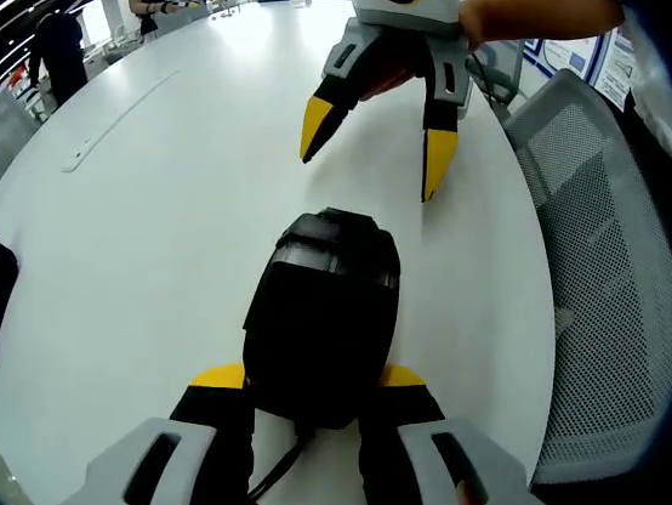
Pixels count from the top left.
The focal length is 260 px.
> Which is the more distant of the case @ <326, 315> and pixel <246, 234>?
pixel <246, 234>
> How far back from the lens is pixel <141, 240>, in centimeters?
16.8
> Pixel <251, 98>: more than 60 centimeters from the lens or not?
No.
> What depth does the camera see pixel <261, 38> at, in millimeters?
438
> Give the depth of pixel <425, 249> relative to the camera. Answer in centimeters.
18.3
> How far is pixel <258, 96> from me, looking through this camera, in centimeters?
27.4
